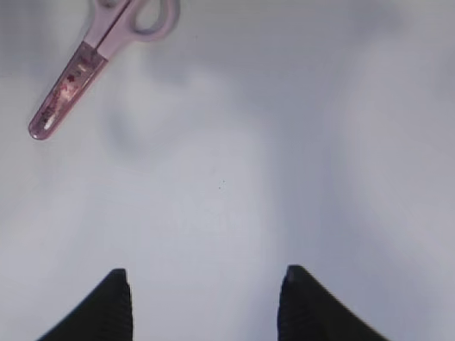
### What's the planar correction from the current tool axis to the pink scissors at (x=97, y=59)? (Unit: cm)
6.0 cm to the left; 3.9 cm up

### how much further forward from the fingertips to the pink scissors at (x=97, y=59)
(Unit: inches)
6.6 in

